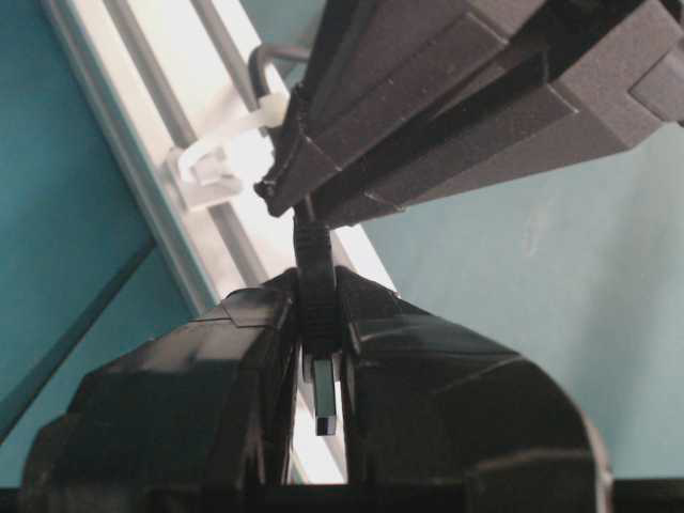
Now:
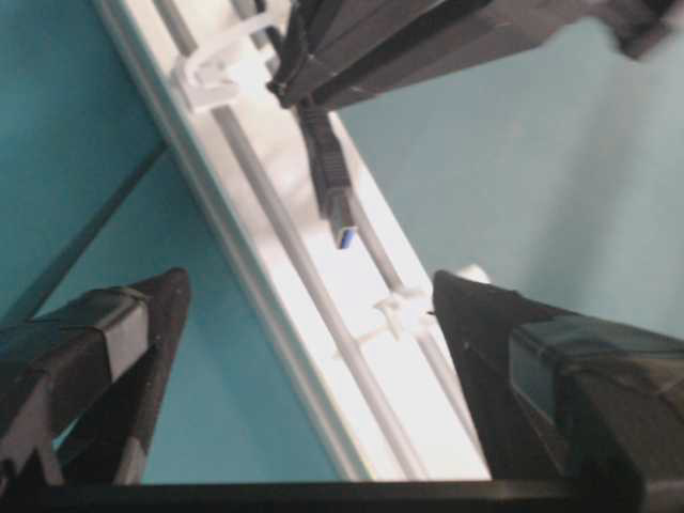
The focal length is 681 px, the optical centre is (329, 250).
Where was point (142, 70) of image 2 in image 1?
[131, 159]
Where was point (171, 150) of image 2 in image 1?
[161, 250]
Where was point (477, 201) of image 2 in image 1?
[501, 299]
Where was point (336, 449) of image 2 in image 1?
out of view
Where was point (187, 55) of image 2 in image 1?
[183, 147]
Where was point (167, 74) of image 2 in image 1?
[158, 167]
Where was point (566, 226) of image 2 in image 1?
[598, 325]
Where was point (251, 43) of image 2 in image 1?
[255, 131]
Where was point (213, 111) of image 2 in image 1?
[210, 210]
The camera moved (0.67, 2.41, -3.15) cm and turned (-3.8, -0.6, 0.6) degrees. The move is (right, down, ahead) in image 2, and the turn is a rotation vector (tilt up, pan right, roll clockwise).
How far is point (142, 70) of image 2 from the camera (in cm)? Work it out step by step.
Same point in image 1: (131, 159)
Lens distortion: small
With the camera's turn undone = (131, 159) rotated by (3.8, 0.6, -0.6) degrees = (135, 115)
Parallax in y = 115 − 70 = 45 px
Pixels from centre = 115 − 250 = -135 px
Depth = (focal length × move down − pixels from centre × move ahead) / parallax = (681 × 2.41 − (-135) × (-3.15)) / 45 = (1641.21 − 425.25) / 45 = 1215.96 / 45 = 27.0 cm
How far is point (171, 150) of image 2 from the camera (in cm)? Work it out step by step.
Same point in image 1: (161, 250)
Lens distortion: small
With the camera's turn undone = (161, 250) rotated by (3.8, 0.6, -0.6) degrees = (168, 207)
Parallax in y = 207 − 150 = 57 px
Pixels from centre = 207 − 250 = -43 px
Depth = (focal length × move down − pixels from centre × move ahead) / parallax = (681 × 2.41 − (-43) × (-3.15)) / 57 = (1641.21 − 135.45) / 57 = 1505.76 / 57 = 26.4 cm
